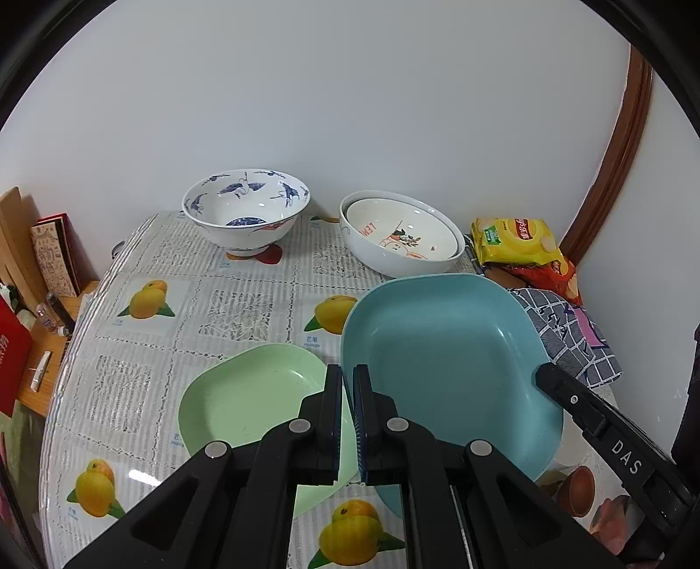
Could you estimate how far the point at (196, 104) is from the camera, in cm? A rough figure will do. About 29 centimeters from the camera.
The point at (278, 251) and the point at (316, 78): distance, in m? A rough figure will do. Straight line: 0.28 meters.
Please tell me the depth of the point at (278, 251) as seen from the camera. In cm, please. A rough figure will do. 38 centimeters from the camera.
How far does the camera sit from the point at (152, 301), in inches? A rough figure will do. That's 11 inches.
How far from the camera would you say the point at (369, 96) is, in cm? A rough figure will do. Roughly 32 centimeters.
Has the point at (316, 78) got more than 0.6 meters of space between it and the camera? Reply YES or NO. NO
